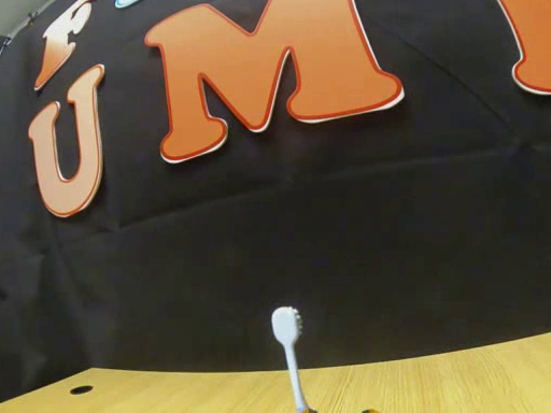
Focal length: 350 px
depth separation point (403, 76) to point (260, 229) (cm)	9
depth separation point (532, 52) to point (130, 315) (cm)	26
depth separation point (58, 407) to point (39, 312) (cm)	27
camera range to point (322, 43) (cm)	41
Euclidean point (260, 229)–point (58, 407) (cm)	51
